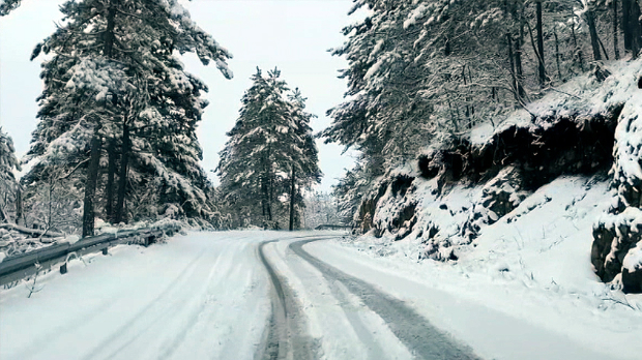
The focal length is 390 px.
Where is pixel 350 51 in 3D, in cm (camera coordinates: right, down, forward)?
(159, -693, 2075)

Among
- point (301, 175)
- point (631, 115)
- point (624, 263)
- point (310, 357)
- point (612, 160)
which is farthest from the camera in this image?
point (301, 175)

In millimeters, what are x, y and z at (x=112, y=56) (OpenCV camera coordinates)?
(-8314, -4931, 15383)

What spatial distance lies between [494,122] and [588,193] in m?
5.05

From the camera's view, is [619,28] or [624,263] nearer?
[624,263]

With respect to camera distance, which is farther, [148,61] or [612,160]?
[148,61]

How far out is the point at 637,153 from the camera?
248 inches

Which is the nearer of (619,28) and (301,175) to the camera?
(619,28)

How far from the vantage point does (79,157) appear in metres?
19.8

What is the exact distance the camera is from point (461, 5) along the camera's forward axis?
46.4ft

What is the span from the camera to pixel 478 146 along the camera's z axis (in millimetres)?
13430

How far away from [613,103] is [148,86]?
1507 centimetres

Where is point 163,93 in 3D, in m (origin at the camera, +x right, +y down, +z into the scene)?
(-8.69, -4.76, 21.25)

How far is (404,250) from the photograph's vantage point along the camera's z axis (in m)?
13.3

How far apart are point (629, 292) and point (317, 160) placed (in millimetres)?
35754

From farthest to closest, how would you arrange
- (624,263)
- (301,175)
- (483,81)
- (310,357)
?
(301,175), (483,81), (624,263), (310,357)

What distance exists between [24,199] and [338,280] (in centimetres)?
2036

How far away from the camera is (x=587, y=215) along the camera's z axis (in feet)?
26.3

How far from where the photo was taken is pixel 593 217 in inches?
305

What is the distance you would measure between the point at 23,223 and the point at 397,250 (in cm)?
1256

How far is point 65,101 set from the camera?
565 inches

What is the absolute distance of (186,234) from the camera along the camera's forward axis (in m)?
20.9

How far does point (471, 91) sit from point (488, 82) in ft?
2.34
